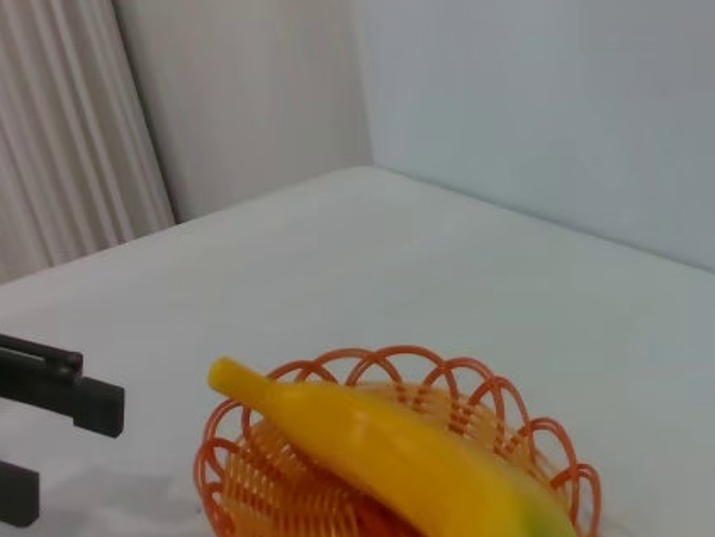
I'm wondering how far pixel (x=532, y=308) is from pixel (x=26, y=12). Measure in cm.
Approximately 89.2 cm
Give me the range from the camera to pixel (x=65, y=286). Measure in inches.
Approximately 28.1 in
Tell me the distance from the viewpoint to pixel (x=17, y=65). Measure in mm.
Approximately 1247 mm
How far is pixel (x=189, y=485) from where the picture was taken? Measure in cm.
Approximately 44.6 cm
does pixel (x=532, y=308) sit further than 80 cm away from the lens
No
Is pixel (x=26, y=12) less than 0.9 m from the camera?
No
